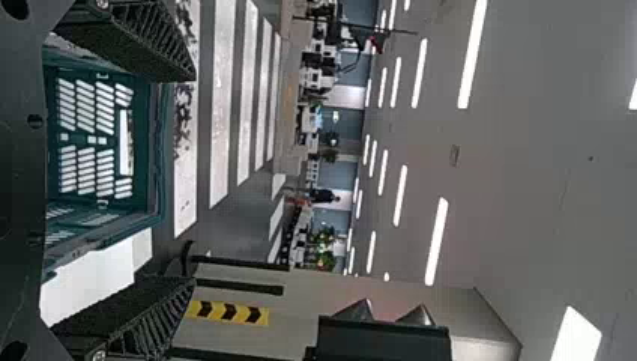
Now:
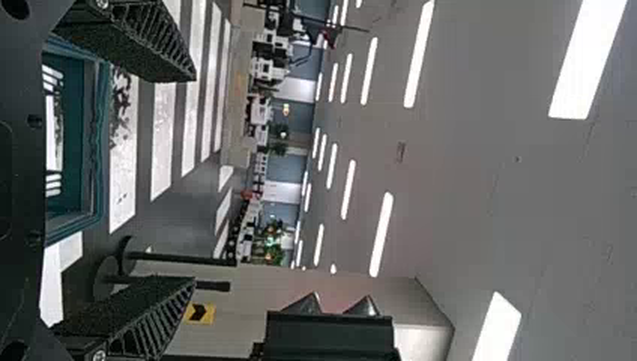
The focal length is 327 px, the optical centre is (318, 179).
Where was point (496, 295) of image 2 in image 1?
[570, 310]
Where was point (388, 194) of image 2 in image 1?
[442, 200]
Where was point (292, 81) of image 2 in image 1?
[341, 89]
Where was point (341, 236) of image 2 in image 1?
[394, 244]
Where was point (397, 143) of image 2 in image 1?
[451, 146]
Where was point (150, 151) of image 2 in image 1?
[209, 161]
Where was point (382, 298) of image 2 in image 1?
[438, 308]
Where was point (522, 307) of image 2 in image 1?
[602, 325]
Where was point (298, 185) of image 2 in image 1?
[349, 192]
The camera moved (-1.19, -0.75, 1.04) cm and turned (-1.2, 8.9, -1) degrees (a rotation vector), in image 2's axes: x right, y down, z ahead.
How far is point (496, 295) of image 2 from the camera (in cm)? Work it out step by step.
Match in image 1: (570, 310)
Lens distortion: small
With the camera's turn undone = (570, 310) rotated by (1.2, -8.9, 1) degrees = (494, 294)
Disparity in x = 494 - 496 = -2 px, too small to triangulate
Depth ≈ 218.3 cm
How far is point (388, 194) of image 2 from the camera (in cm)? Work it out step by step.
Match in image 1: (442, 200)
Lens distortion: small
With the camera's turn undone = (442, 200) rotated by (1.2, -8.9, 1) degrees = (386, 194)
Disparity in x = 386 - 388 = -2 px, too small to triangulate
Depth ≈ 451.1 cm
